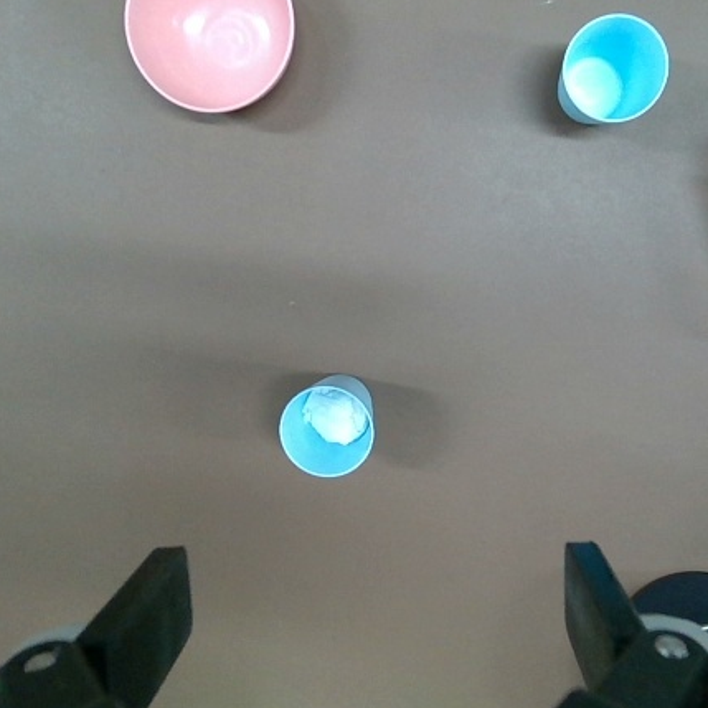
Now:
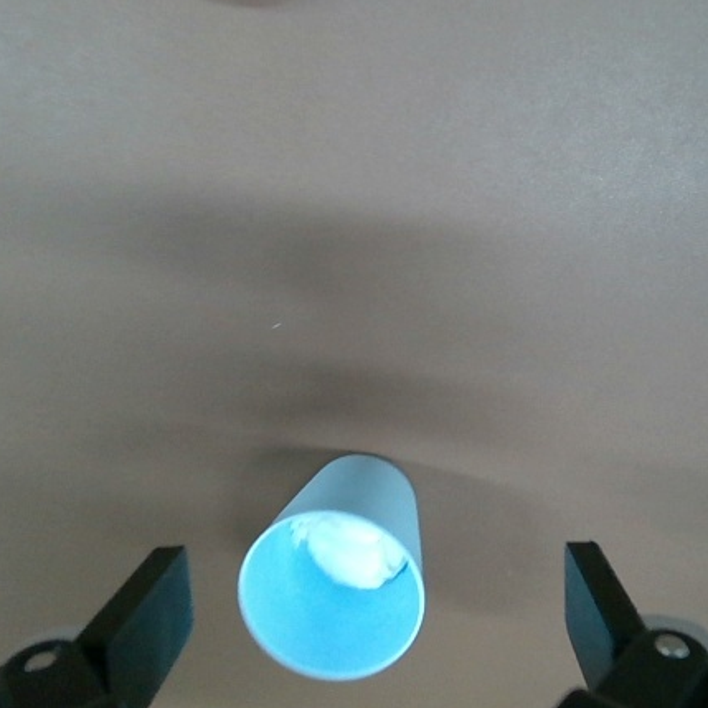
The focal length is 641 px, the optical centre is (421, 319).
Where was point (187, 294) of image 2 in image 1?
[241, 286]
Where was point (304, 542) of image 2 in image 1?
[309, 420]
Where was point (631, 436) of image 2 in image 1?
[489, 358]
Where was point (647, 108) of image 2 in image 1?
[485, 182]
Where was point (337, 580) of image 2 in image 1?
[328, 440]
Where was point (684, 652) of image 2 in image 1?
on the gripper
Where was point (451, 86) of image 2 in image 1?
[384, 173]
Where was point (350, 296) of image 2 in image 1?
[333, 285]
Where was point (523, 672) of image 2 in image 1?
[438, 504]
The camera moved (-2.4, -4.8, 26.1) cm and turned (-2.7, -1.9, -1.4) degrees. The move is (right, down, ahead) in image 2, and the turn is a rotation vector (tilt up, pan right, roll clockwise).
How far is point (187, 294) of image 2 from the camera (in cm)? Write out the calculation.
Match in image 1: (241, 286)
Lens distortion: small
With the camera's turn undone = (241, 286) rotated by (2.7, 1.9, 1.4) degrees = (264, 252)
Parallax in x = 264 − 187 = 77 px
Pixels from centre = 264 − 421 = -157 px
Depth = (focal length × move right − pixels from centre × move ahead) / parallax = (641 × (-2.4) − (-157) × 26.1) / 77 = (-1538.4 − (-4097.7)) / 77 = 2559.3 / 77 = 33.2 cm
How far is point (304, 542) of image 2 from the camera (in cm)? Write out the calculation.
Match in image 1: (309, 420)
Lens distortion: small
With the camera's turn undone = (309, 420) rotated by (2.7, 1.9, 1.4) degrees = (329, 386)
Parallax in y = 386 − 542 = -156 px
Pixels from centre = 386 − 319 = 67 px
Depth = (focal length × move down − pixels from centre × move ahead) / parallax = (641 × (-4.8) − 67 × 26.1) / (-156) = (-3076.8 − 1748.7) / (-156) = -4825.5 / (-156) = 30.9 cm
